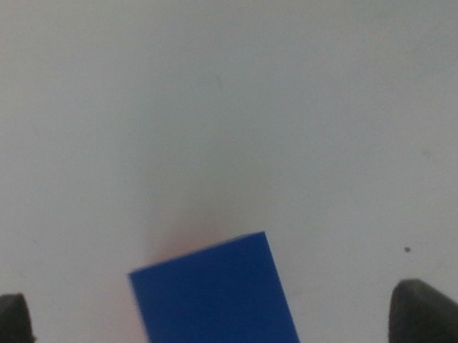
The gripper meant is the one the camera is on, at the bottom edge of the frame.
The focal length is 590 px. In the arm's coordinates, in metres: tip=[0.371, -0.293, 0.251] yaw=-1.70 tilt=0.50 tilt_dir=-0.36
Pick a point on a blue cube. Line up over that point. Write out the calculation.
Blue cube: at (219, 320)
Going straight down, the gripper lands at: (162, 287)
Error right in the picture: about 0.018 m
Error up in the picture: about -0.010 m
Picture right, in the arm's axes = (cos(yaw), sin(yaw)) = (cos(-1.70), sin(-1.70)) = (-0.129, -0.992)
Picture up, in the arm's axes = (-sin(yaw), cos(yaw)) = (0.992, -0.129)
Move = error right * picture right + error up * picture up = 0.018 * (-0.129, -0.992) + (-0.010) * (0.992, -0.129) = (-0.012, -0.017) m
New position = tip + move = (0.371, -0.293) + (-0.012, -0.017) = (0.359, -0.310) m
Length of the move = sqrt((-0.012)^2 + (-0.017)^2) = 0.021 m
Lined up to begin with (within 0.02 m)? 0.021 >= 0.02, so no
